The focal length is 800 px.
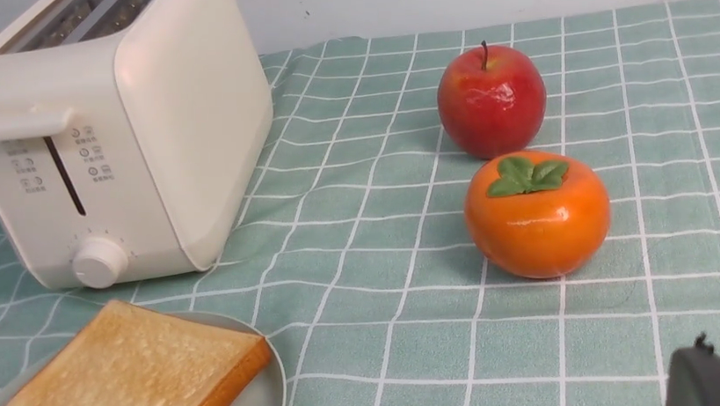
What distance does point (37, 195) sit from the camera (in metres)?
0.49

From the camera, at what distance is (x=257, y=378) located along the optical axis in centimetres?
43.9

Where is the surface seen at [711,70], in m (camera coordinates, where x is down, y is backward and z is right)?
(-0.107, -0.632, 0.284)

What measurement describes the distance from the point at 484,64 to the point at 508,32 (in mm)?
243

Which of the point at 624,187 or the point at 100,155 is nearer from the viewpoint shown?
the point at 100,155

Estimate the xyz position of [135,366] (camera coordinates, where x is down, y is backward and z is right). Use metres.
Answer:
(0.086, -0.429, -0.118)

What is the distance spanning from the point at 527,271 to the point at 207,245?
21.0cm

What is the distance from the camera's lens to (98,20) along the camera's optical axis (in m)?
0.53

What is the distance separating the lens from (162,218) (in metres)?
0.50

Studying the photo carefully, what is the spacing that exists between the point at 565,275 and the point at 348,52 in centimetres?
43.9

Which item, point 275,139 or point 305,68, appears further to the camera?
point 305,68

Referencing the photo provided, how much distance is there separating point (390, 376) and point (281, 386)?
5.9 cm

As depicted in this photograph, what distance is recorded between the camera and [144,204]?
0.49m

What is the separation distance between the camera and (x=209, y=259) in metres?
0.54

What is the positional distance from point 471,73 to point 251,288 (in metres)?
0.22

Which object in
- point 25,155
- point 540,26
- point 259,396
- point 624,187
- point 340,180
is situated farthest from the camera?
point 540,26

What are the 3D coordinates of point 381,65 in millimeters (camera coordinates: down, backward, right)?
(-136, -792, 22)

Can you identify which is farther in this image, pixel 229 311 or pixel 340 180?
pixel 340 180

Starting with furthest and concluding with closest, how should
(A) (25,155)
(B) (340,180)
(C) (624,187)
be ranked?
(B) (340,180), (C) (624,187), (A) (25,155)

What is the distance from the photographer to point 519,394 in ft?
1.33

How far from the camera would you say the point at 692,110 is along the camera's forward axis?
590 mm

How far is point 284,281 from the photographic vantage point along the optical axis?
525 millimetres

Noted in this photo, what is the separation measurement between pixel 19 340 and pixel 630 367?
15.01 inches
